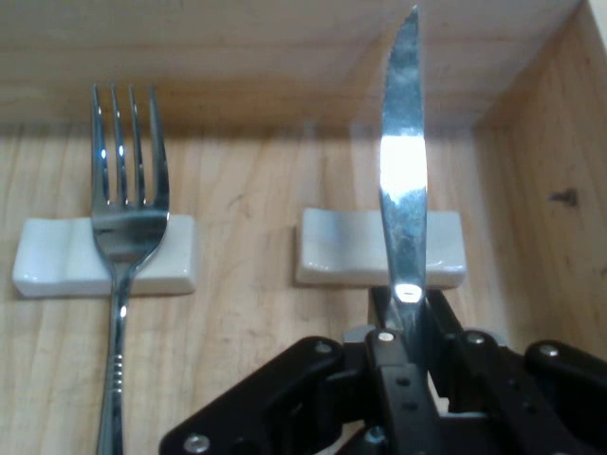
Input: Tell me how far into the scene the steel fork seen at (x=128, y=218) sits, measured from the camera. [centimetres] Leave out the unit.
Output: 24.5
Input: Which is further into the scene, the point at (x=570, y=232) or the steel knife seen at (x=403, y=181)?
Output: point at (x=570, y=232)
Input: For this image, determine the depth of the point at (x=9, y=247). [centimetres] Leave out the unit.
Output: 26.5
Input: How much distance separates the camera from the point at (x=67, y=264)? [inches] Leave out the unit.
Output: 9.6
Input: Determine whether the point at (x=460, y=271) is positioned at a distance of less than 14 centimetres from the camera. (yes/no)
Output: no
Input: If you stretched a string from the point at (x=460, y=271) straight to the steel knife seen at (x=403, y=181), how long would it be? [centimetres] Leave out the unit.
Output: 8.0
